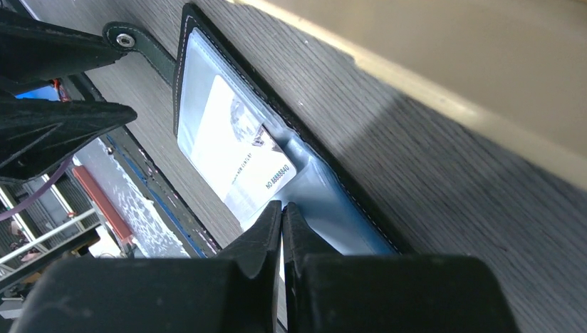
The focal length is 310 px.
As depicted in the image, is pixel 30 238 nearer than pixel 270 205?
No

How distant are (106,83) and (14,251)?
12.315 feet

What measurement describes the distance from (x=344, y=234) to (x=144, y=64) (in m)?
0.168

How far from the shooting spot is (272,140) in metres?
0.125

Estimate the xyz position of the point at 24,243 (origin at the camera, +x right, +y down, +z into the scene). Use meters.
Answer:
(-2.666, 0.763, 2.957)

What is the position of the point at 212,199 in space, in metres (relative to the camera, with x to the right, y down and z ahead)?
(-0.062, 0.025, 0.234)

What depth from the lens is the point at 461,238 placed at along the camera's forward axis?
9.7cm

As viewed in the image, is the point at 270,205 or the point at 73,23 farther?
the point at 73,23

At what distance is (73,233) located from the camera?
3.213 meters

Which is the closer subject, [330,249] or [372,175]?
[330,249]

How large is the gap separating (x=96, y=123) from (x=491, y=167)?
19.2cm

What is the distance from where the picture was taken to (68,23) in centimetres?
26.6

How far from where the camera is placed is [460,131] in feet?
0.268

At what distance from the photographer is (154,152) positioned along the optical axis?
0.279 m

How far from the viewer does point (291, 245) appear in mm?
91

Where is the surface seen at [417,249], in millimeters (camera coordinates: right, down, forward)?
(46, 30, 113)

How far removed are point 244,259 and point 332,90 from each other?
6.1cm

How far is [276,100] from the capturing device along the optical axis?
126mm

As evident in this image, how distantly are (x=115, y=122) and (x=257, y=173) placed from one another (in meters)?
0.099

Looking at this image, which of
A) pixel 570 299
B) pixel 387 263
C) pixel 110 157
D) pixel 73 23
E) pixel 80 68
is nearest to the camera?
pixel 387 263

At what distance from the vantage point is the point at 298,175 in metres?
0.127

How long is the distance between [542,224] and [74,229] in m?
4.040

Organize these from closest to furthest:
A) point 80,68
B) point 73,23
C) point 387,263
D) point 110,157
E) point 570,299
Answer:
1. point 387,263
2. point 570,299
3. point 80,68
4. point 73,23
5. point 110,157
